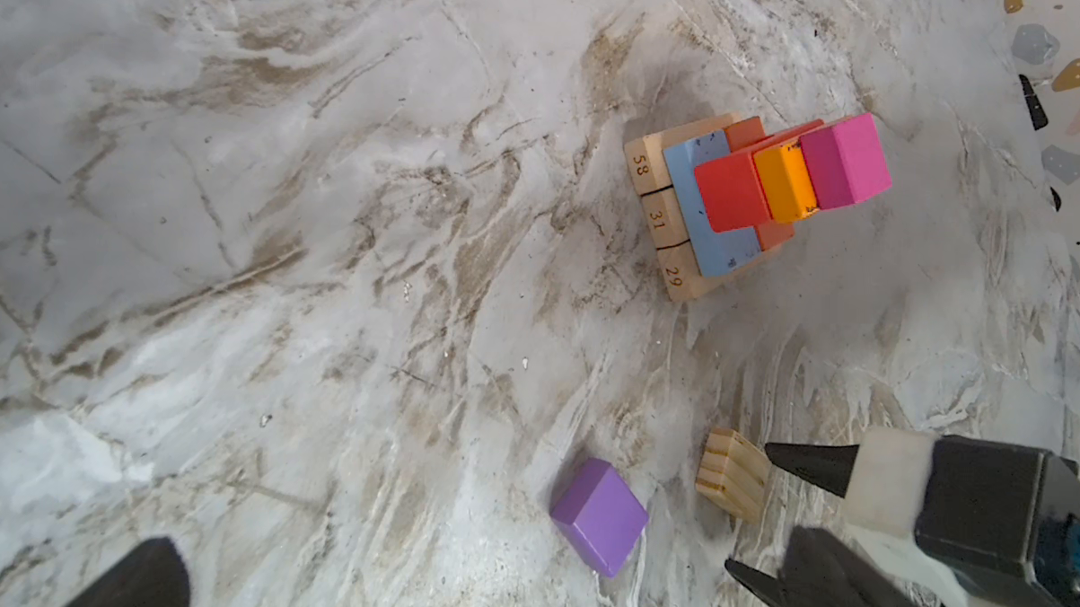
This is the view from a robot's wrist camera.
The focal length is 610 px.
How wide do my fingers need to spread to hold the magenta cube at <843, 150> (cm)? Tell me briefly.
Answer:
The width of the magenta cube at <843, 150> is 3.1 cm.
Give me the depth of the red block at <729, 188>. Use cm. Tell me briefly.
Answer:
The red block at <729, 188> sits 26.6 cm from the camera.
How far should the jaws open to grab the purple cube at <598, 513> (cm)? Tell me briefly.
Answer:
The width of the purple cube at <598, 513> is 3.5 cm.
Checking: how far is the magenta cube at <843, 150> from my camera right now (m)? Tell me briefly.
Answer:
Looking through the camera, the magenta cube at <843, 150> is about 0.234 m away.
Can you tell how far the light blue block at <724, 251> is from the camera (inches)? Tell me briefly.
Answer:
From the lens, the light blue block at <724, 251> is about 11.1 in away.
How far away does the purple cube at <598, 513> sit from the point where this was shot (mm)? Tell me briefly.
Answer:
The distance from the camera to the purple cube at <598, 513> is 244 mm.
